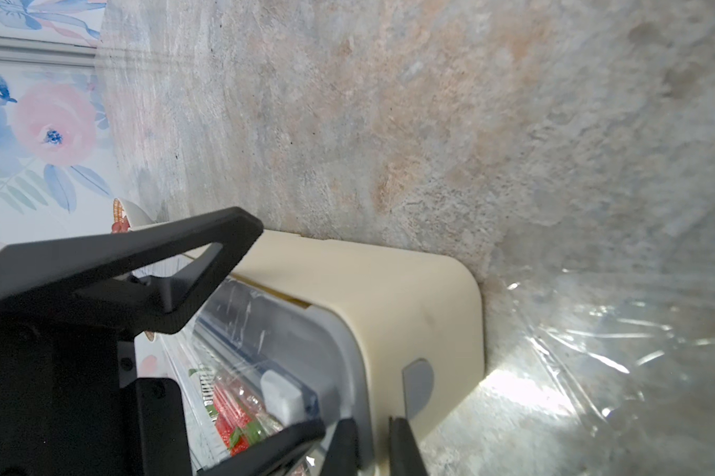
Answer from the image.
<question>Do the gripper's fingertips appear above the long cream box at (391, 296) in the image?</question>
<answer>No</answer>
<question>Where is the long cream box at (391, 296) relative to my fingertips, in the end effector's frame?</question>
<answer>Right: 2 millimeters / up: 25 millimeters / forward: 25 millimeters</answer>
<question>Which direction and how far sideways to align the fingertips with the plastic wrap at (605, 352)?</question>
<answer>Right: 65 millimeters</answer>
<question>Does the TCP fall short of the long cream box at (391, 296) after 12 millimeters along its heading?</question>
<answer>Yes</answer>
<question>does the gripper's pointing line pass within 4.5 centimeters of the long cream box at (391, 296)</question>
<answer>Yes</answer>
